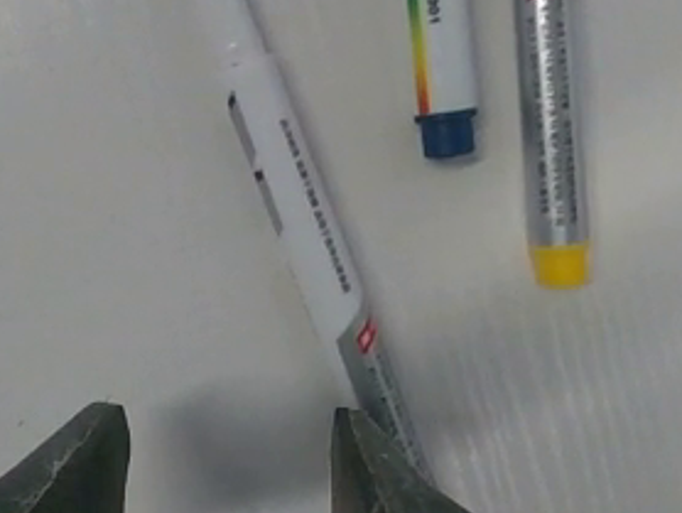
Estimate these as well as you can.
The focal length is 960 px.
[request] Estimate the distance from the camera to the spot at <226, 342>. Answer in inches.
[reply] 6.6
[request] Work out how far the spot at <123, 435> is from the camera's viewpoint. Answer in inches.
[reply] 5.6
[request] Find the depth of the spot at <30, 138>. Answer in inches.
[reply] 6.2
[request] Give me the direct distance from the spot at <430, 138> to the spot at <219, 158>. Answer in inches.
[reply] 1.4
